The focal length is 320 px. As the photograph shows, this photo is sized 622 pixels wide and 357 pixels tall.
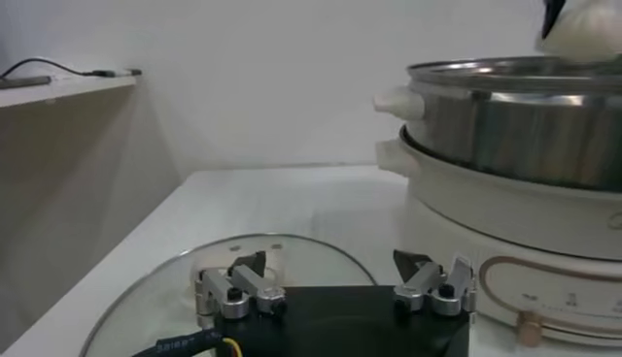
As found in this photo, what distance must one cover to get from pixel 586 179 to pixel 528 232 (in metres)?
0.06

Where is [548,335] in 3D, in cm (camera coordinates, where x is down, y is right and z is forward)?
(12.9, 19.7, 26.5)

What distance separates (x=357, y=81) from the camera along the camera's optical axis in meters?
0.64

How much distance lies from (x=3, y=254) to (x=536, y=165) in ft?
4.03

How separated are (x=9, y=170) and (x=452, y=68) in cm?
99.8

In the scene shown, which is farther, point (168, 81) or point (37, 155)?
point (37, 155)

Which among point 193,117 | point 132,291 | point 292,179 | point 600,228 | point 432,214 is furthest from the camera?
point 193,117

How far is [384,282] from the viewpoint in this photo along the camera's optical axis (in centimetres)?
35.9

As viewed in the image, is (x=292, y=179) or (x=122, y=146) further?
(x=122, y=146)

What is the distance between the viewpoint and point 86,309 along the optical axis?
1.123ft

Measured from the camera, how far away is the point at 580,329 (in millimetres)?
254

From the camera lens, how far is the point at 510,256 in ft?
0.86

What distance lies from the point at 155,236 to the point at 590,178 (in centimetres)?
50.4

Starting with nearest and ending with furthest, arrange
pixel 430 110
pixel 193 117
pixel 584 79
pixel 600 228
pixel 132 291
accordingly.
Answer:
1. pixel 584 79
2. pixel 600 228
3. pixel 430 110
4. pixel 132 291
5. pixel 193 117

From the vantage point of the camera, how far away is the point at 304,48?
629mm

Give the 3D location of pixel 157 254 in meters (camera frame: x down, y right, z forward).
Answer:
(0.099, -0.211, 0.429)

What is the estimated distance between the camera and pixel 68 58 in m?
0.67

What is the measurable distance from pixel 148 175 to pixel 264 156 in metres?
0.29

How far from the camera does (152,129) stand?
0.71 m

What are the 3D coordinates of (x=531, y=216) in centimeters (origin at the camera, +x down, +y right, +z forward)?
(2.7, 16.6, 24.2)

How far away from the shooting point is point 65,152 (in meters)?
0.75

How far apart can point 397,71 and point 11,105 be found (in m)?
0.62

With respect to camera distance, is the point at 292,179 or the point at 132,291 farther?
the point at 292,179
